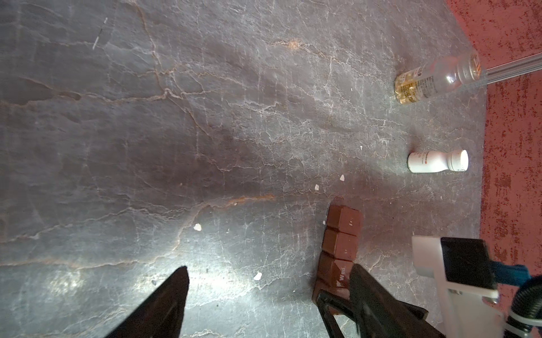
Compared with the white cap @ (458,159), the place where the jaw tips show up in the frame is lower.
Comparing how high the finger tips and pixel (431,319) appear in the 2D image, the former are higher.
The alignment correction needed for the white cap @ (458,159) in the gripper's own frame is 0.29m right and 0.03m down.
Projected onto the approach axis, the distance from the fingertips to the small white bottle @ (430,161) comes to 0.23m.
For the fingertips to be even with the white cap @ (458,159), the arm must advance 0.20m.
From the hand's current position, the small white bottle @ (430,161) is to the right.
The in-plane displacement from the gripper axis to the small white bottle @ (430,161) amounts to 0.27m right and 0.05m down.
